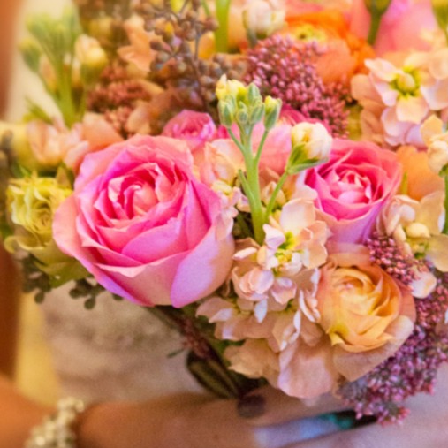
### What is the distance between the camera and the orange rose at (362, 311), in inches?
13.3 inches

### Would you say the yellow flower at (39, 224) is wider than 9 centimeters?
no

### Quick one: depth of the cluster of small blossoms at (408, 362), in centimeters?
35.6 centimeters

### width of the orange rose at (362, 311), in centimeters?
4.1 centimeters

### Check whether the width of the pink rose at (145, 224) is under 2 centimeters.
no

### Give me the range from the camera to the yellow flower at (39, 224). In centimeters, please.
36.1 centimeters

